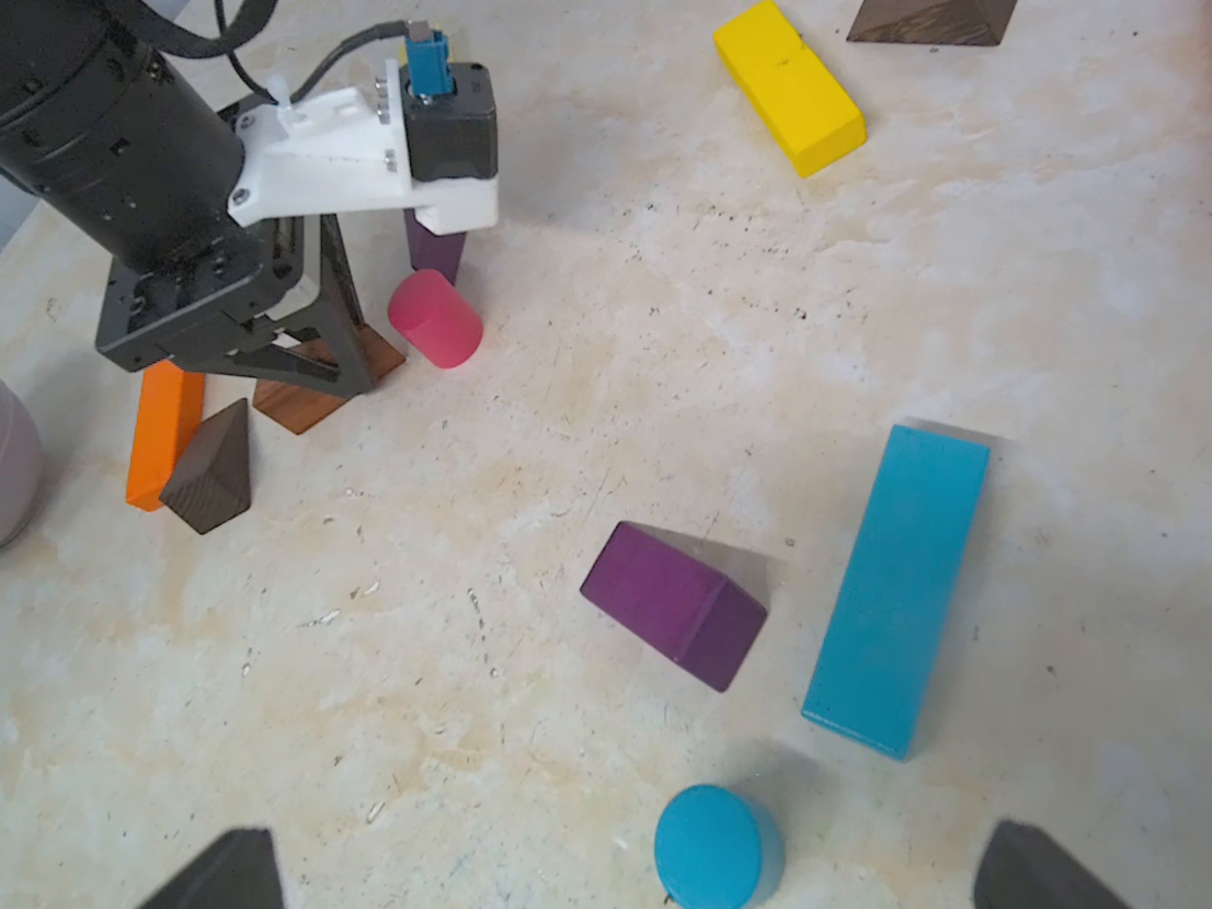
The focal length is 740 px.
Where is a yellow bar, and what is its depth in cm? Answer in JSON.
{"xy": [788, 83], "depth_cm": 30.7}
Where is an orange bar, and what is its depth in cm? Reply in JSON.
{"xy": [159, 430], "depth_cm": 36.9}
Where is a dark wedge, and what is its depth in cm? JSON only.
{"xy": [213, 470], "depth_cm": 33.2}
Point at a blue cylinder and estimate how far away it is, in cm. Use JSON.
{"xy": [720, 851], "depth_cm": 18.9}
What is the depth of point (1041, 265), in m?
0.251
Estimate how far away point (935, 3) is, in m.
0.294
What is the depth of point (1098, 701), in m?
0.197
